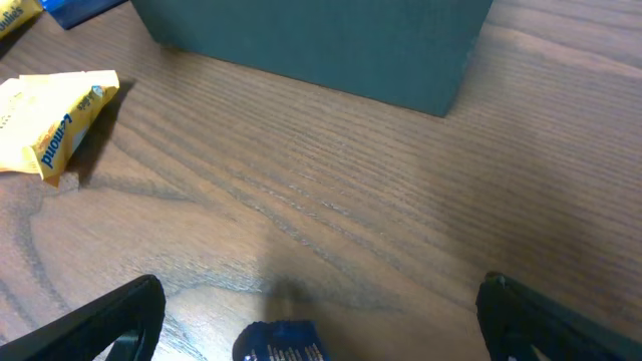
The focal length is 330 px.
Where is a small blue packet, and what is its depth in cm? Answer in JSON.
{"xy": [282, 340], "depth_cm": 11.8}
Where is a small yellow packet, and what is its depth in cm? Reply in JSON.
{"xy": [52, 104], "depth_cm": 17.5}
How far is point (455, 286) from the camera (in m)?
0.142
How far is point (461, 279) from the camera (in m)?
0.144
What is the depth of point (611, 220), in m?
0.152
